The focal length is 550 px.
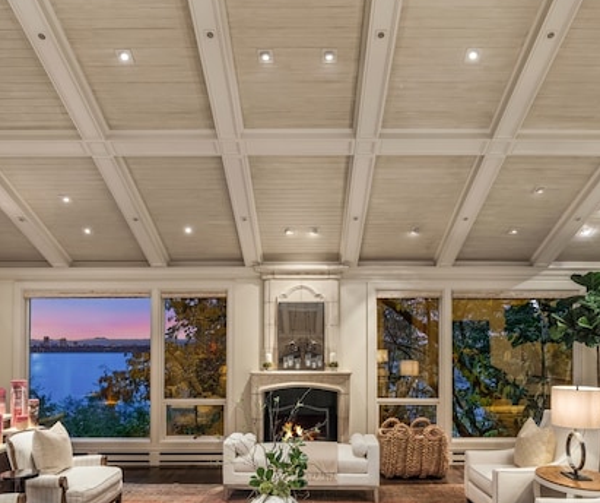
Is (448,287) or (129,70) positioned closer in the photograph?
(129,70)

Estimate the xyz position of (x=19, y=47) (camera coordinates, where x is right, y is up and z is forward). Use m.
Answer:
(-2.23, 1.60, 4.56)

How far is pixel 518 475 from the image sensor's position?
14.5ft

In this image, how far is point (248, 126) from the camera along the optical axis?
526 centimetres

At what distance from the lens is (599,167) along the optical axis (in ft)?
18.4

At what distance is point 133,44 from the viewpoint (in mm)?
4546

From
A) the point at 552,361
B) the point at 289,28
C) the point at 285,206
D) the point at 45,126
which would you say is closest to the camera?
the point at 289,28

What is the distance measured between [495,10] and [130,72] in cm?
292

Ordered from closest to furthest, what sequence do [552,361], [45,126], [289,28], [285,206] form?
1. [289,28]
2. [45,126]
3. [285,206]
4. [552,361]

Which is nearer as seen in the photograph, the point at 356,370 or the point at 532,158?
the point at 532,158

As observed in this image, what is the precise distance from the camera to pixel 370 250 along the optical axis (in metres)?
7.14

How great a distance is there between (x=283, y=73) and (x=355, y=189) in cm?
155

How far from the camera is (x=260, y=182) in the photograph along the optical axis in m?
5.92

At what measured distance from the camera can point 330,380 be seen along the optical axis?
22.7 ft

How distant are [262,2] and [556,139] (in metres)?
2.97

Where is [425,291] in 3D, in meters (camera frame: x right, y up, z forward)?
(1.69, -0.55, 7.42)

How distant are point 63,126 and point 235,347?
3.39m

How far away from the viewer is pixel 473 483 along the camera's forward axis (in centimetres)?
497

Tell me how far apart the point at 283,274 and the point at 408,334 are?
1.92 meters

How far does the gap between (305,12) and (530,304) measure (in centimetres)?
524

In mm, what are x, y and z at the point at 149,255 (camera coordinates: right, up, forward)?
(-1914, -60, 7069)

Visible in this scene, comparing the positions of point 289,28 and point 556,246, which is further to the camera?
point 556,246

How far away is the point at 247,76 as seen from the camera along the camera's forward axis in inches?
189
